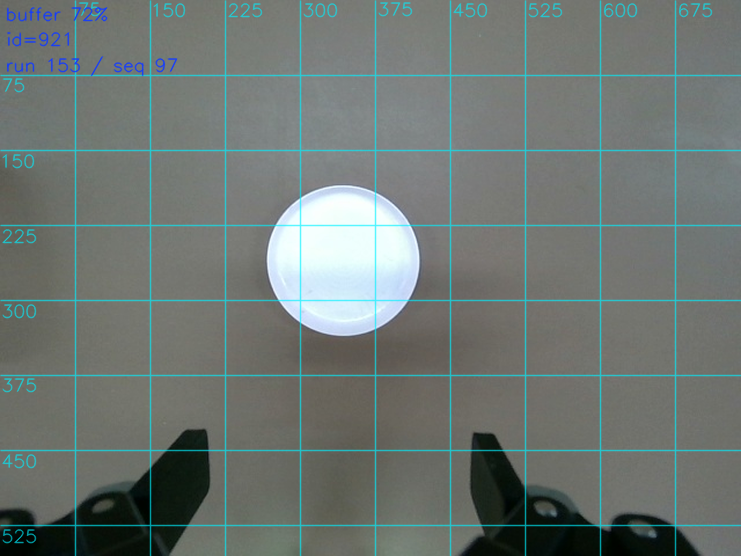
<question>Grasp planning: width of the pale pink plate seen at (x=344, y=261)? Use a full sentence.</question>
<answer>The breadth of the pale pink plate seen at (x=344, y=261) is about 18.7 cm.</answer>
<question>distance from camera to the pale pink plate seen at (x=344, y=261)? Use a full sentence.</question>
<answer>The pale pink plate seen at (x=344, y=261) lies at roughly 56.5 cm from the camera.</answer>
